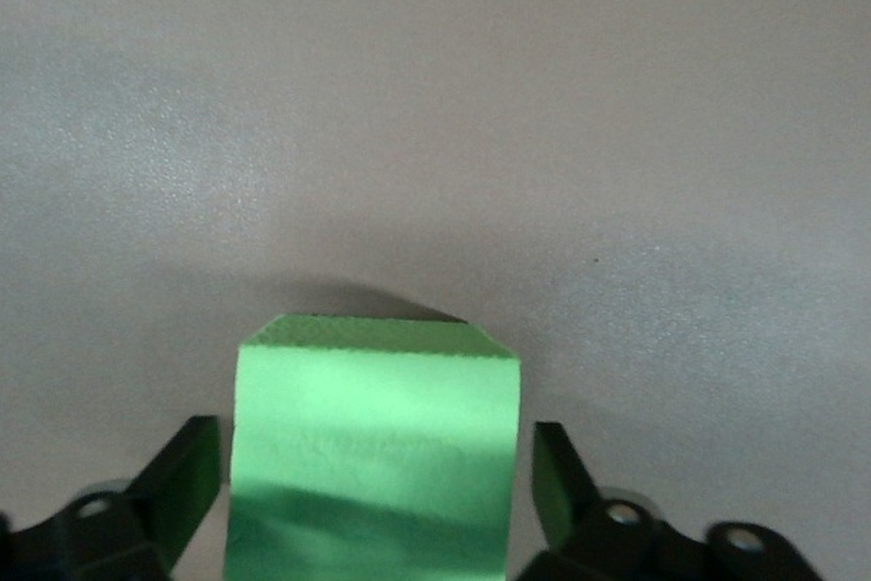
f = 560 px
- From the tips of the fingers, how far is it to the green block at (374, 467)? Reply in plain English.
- Approximately 5.1 cm.
